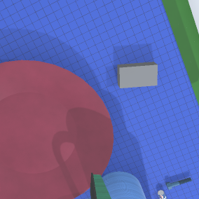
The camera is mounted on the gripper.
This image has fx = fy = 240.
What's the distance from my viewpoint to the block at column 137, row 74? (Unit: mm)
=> about 326mm
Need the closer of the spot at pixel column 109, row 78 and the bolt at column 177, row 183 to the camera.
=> the spot at pixel column 109, row 78
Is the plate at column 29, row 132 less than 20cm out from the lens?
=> no
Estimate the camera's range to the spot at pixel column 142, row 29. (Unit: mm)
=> about 316mm
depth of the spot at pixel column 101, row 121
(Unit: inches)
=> about 13.6in
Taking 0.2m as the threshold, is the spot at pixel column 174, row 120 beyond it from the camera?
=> yes
